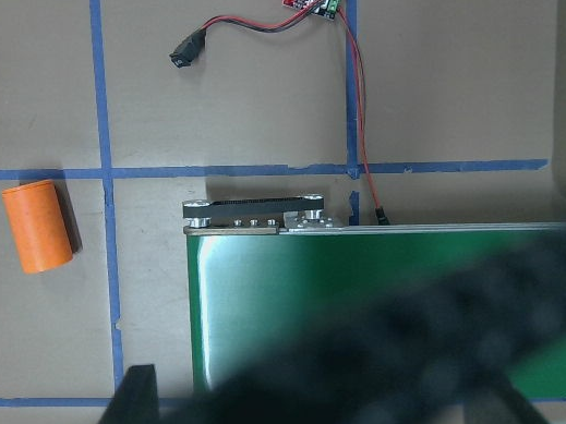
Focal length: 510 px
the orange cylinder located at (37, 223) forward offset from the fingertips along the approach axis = 30.7 cm
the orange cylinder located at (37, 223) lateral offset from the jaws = left by 22.7 cm
